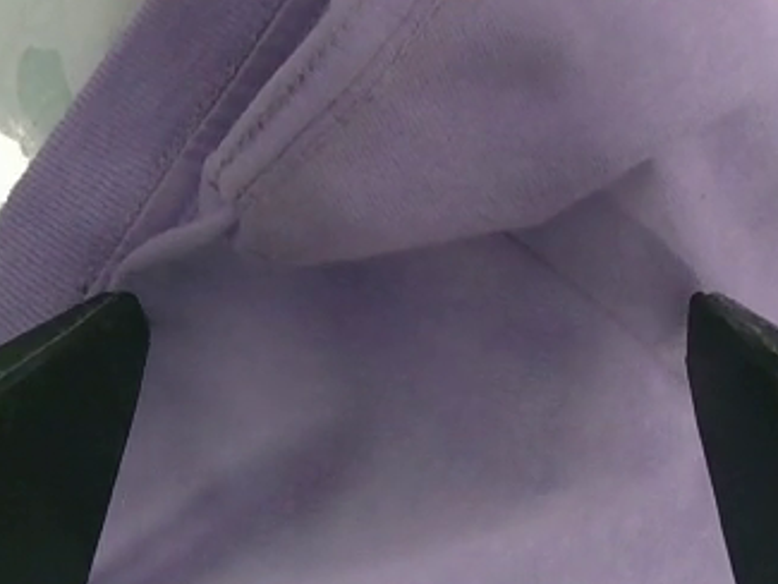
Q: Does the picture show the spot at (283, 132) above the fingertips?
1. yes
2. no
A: 1
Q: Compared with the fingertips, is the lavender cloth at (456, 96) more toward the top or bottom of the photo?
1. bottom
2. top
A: 2
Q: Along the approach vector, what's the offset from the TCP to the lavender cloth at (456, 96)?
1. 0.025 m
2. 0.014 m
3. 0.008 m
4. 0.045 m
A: 1
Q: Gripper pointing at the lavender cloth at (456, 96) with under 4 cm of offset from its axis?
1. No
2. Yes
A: 2
